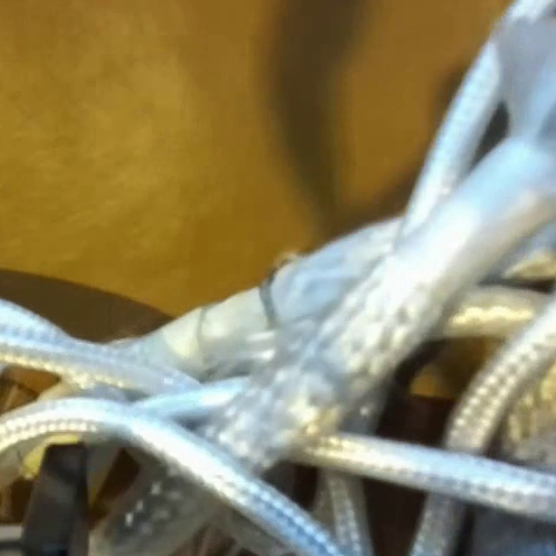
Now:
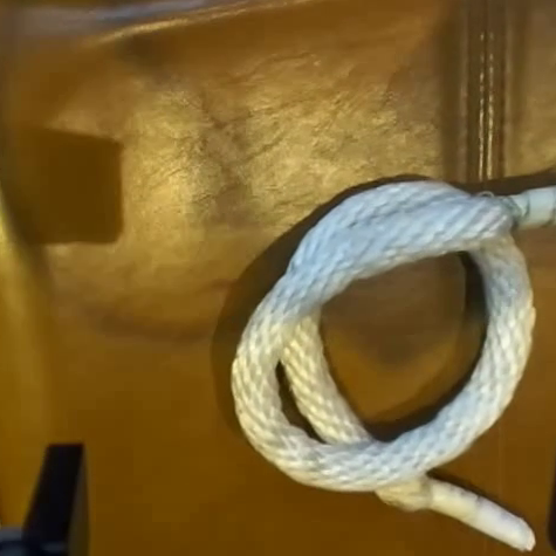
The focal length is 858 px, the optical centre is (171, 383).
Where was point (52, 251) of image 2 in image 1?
out of view
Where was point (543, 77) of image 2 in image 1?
out of view
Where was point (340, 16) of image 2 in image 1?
out of view
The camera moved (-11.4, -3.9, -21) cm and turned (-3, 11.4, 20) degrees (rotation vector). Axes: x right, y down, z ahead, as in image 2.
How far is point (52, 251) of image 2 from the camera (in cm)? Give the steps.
Same point in image 1: out of view, so can't triangulate
Depth by eye ≈ 34.0 cm
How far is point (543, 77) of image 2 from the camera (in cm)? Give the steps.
Same point in image 1: out of view, so can't triangulate
Depth by eye ≈ 31.7 cm
